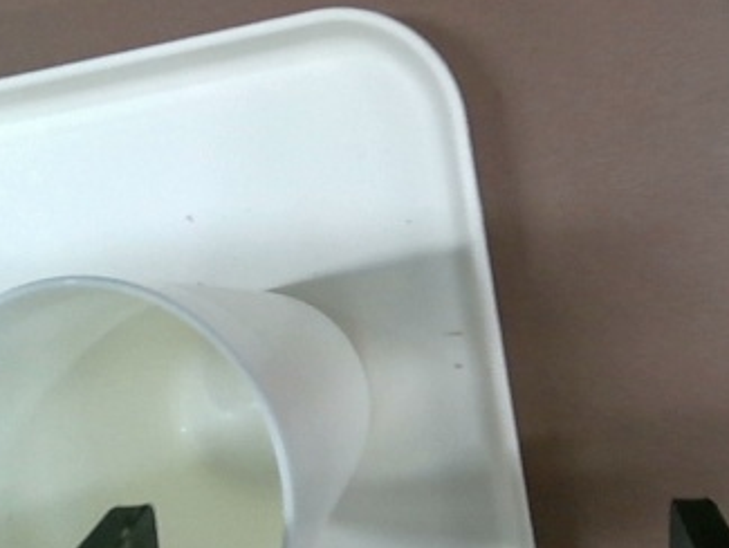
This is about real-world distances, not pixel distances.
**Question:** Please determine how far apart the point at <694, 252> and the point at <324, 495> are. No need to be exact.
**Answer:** 10 centimeters

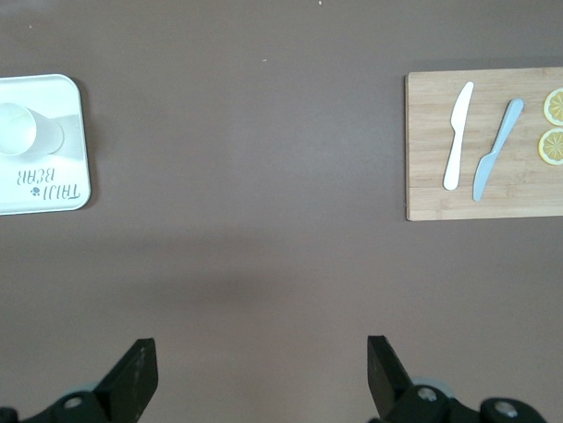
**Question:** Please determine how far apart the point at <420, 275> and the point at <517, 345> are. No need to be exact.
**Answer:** 21 centimeters

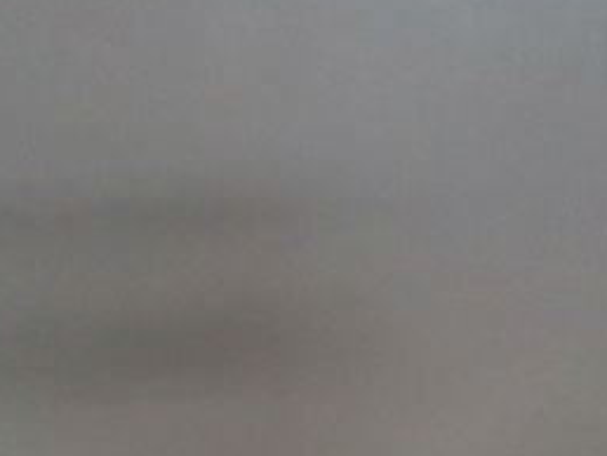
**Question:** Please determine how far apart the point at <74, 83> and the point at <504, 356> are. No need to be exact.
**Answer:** 36 centimeters

